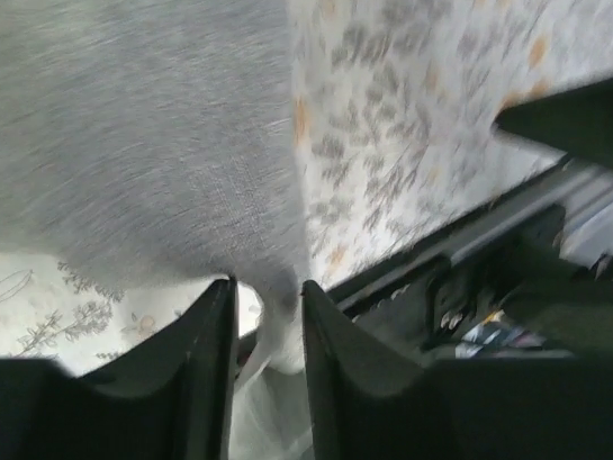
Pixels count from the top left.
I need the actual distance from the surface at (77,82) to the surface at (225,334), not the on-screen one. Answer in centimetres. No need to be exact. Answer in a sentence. The vector from the surface at (77,82) to the surface at (225,334) has a length of 9 centimetres.
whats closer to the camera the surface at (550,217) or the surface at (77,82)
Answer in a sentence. Of the surface at (550,217) and the surface at (77,82), nearest the camera position is the surface at (77,82).
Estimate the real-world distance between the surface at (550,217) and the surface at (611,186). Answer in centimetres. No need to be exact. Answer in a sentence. Measured in 3D, the distance from the surface at (550,217) to the surface at (611,186) is 15 centimetres.
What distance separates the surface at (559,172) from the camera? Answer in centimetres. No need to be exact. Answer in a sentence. Seen from the camera, the surface at (559,172) lies at a depth of 47 centimetres.
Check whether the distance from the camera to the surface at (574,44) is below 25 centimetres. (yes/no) No
